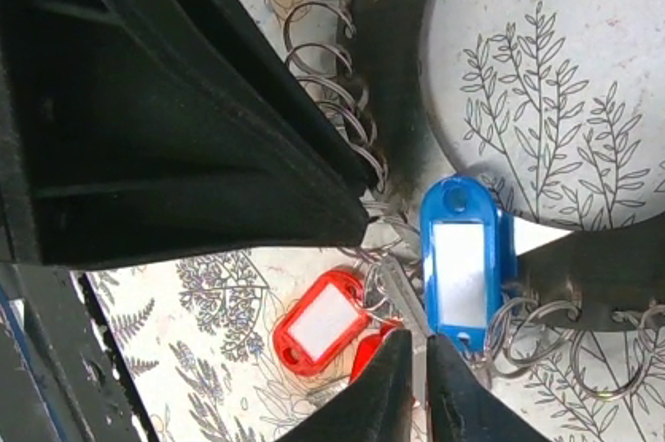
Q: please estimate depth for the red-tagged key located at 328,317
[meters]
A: The distance from the camera to the red-tagged key located at 328,317 is 0.207m.
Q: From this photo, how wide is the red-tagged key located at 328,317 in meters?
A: The estimated width of the red-tagged key located at 328,317 is 0.022m.
